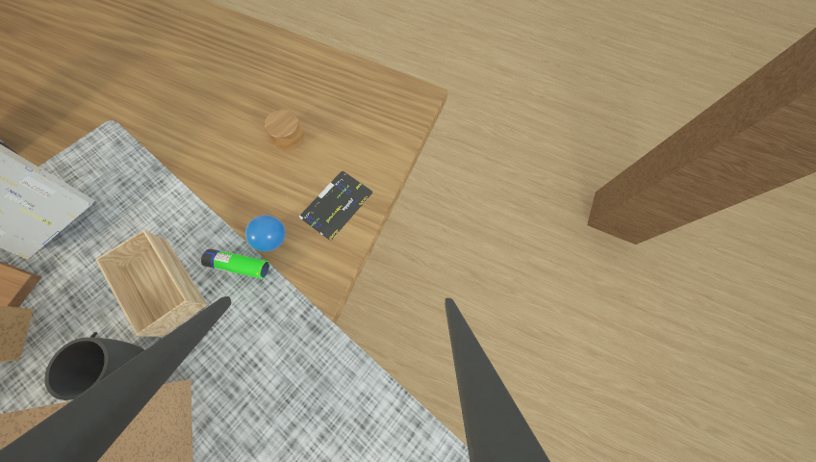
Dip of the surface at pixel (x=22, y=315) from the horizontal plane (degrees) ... 90
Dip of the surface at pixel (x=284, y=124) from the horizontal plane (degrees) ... 0
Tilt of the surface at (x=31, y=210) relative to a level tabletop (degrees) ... 50
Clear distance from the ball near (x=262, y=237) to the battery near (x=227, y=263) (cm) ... 1.0
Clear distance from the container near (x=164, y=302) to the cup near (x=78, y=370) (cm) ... 1.4
